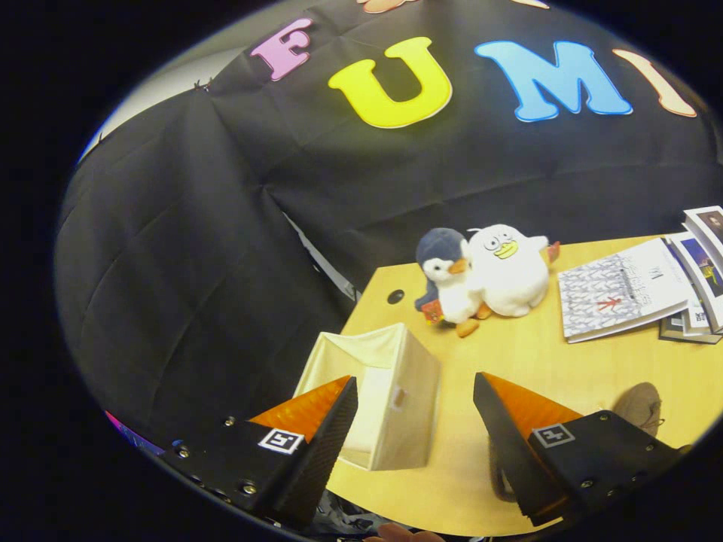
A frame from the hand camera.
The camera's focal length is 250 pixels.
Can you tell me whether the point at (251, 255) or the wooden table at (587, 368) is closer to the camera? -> wooden table at (587, 368)
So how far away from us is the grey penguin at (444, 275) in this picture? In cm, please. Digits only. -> 39.2
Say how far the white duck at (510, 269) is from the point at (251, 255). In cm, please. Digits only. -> 86.5
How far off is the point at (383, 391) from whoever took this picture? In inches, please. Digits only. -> 17.4
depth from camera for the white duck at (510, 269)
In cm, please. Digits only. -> 35.3
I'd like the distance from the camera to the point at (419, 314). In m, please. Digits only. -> 0.577
